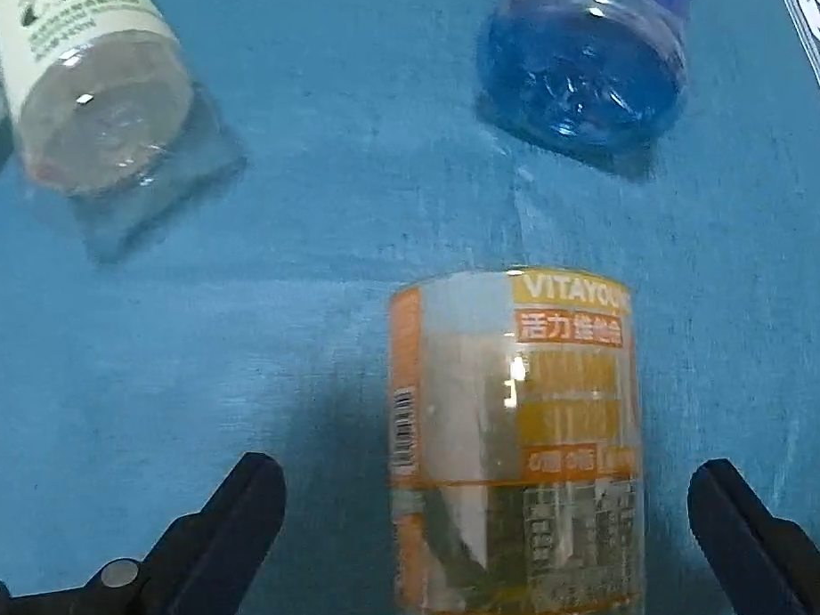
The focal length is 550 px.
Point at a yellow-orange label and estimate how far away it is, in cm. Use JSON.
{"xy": [516, 471], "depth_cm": 9.8}
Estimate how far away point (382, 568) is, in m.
0.14
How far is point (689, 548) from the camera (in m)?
0.16
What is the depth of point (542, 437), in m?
0.10
